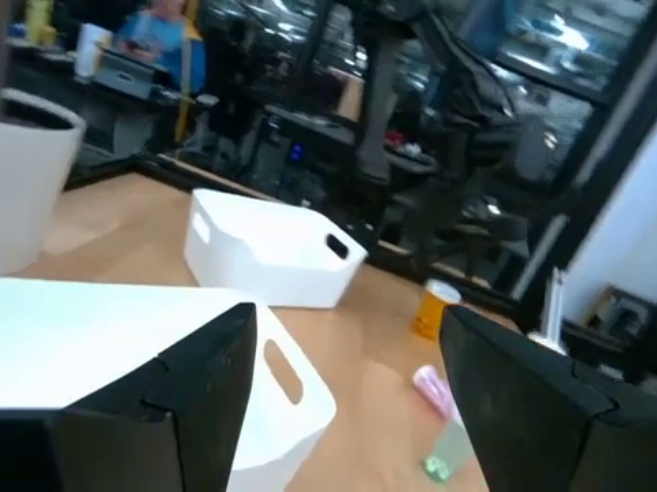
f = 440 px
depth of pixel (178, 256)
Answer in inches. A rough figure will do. 21
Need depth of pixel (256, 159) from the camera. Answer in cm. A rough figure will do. 270
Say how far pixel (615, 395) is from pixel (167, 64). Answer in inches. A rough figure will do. 96
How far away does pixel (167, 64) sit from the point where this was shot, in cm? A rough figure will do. 216
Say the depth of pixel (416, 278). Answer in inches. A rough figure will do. 31
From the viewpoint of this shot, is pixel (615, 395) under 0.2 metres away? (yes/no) Yes
